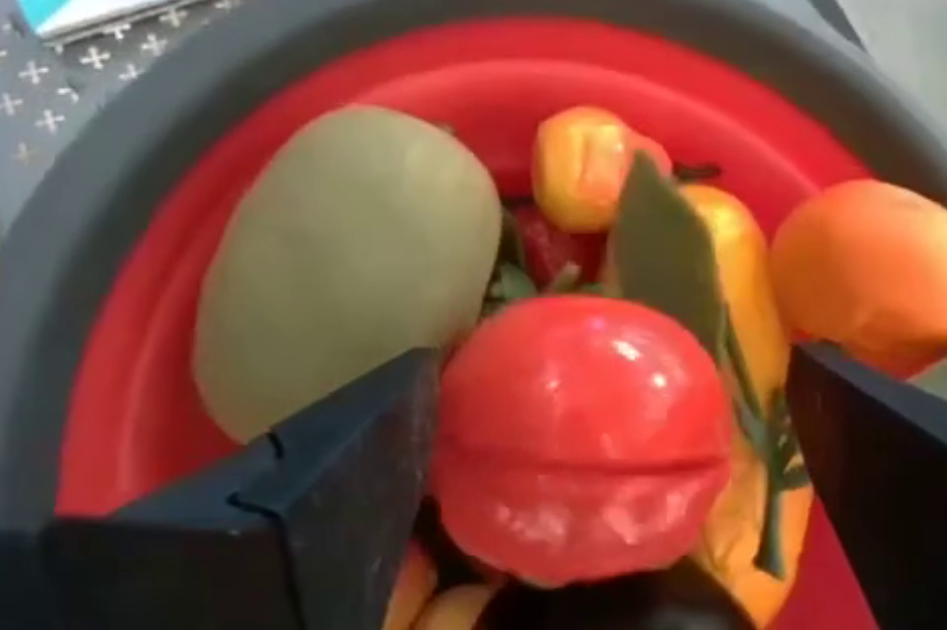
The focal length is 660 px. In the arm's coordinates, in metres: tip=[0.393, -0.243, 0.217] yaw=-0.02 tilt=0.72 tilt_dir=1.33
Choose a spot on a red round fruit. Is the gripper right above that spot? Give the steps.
Red round fruit: at (581, 437)
Spot straight below the gripper: (631, 381)
Gap right in the picture ≈ -0.010 m
Gap up in the picture ≈ -0.009 m
Picture right, in the arm's axes = (cos(yaw), sin(yaw)) = (cos(-0.02), sin(-0.02)) = (1.000, -0.020)
Picture up, in the arm's axes = (-sin(yaw), cos(yaw)) = (0.020, 1.000)
Move = gap right · picture right + gap up · picture up = -0.010 · (1.000, -0.020) + (-0.009) · (0.020, 1.000) = (-0.010, -0.009) m
New position = tip + move = (0.393, -0.243) + (-0.010, -0.009) = (0.383, -0.252) m
Length of the move = √((-0.010)² + (-0.009)²) = 0.013 m
Lined up (within 0.02 m)? 0.013 < 0.02, so yes
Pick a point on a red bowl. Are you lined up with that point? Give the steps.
Red bowl: at (148, 413)
Spot straight below the gripper: (631, 381)
Gap right in the picture ≈ -0.084 m
Gap up in the picture ≈ -0.004 m
Picture right, in the arm's axes = (cos(yaw), sin(yaw)) = (cos(-0.02), sin(-0.02)) = (1.000, -0.020)
Picture up, in the arm's axes = (-sin(yaw), cos(yaw)) = (0.020, 1.000)
Move = gap right · picture right + gap up · picture up = -0.084 · (1.000, -0.020) + (-0.004) · (0.020, 1.000) = (-0.084, -0.002) m
New position = tip + move = (0.393, -0.243) + (-0.084, -0.002) = (0.309, -0.245) m
Length of the move = √((-0.084)² + (-0.002)²) = 0.084 m
Lined up (within 0.02 m)? 0.084 ≥ 0.02, so no
